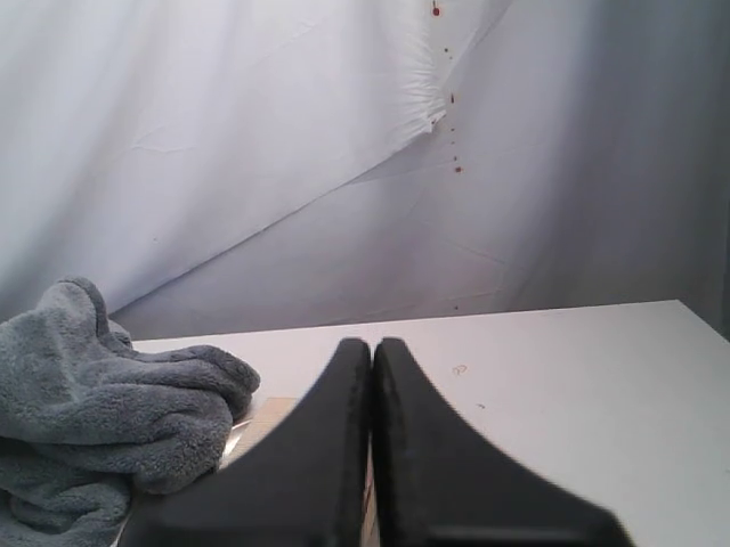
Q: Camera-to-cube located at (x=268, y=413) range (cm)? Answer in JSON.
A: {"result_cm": 40}
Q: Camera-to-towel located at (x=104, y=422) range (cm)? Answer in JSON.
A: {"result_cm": 42}
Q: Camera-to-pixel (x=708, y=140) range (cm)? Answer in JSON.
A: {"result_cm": 86}
